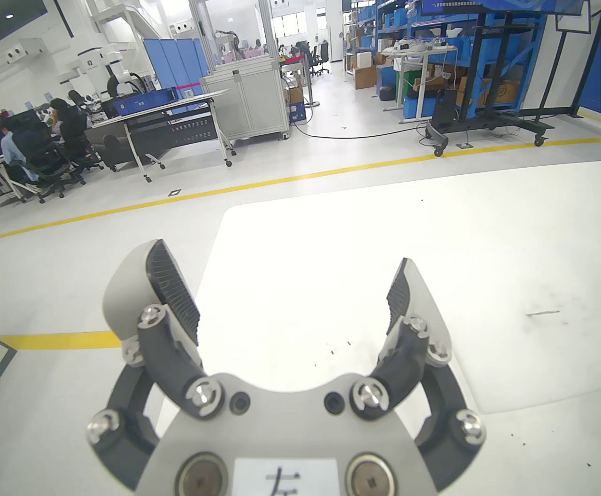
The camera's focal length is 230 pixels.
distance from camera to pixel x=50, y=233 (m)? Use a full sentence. Pixel x=50, y=233 is at a depth of 2.12m.
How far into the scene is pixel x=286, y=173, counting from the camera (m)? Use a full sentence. The camera depth at pixel x=286, y=173 is 2.18m.
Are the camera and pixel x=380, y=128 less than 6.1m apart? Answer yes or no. yes
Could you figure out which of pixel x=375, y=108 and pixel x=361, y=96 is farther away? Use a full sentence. Between pixel x=361, y=96 and pixel x=375, y=108, the one that lies farther from the camera is pixel x=361, y=96.
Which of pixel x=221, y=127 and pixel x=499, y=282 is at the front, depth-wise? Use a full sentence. When pixel x=221, y=127 and pixel x=499, y=282 are compared by distance to the camera, the closer is pixel x=499, y=282.
